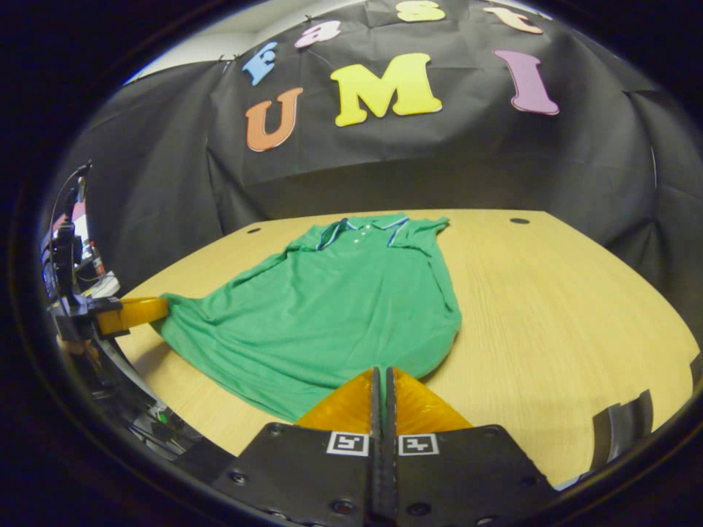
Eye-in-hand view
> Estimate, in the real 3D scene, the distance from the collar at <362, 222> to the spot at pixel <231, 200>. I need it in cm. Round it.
Approx. 73 centimeters.
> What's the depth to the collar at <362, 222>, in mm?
Approx. 592 millimeters.
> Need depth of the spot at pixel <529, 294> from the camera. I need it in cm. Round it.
Approx. 23 centimeters.
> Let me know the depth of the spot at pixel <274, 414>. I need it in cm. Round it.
Approx. 15 centimeters.
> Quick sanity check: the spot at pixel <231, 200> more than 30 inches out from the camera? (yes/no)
Yes.
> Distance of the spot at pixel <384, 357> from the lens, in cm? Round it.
Approx. 20 centimeters.
